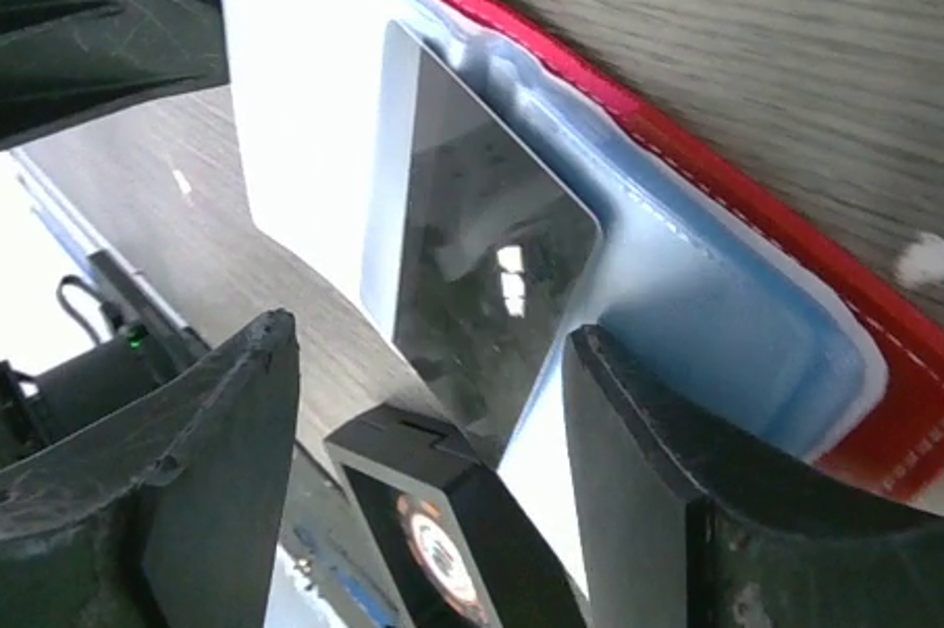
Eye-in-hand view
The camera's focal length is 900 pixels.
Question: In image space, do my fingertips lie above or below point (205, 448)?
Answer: above

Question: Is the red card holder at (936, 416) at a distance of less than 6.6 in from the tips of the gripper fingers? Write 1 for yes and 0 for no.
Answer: 1

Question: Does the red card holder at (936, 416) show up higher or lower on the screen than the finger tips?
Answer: lower

